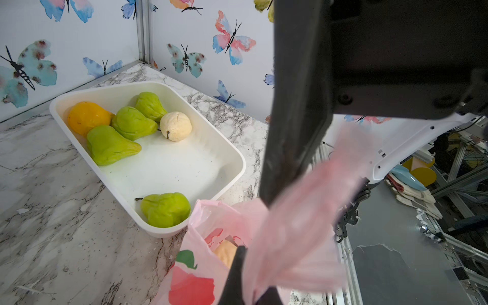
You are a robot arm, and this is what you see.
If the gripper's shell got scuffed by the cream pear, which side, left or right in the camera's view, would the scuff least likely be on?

right

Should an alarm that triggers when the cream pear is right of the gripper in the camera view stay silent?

yes

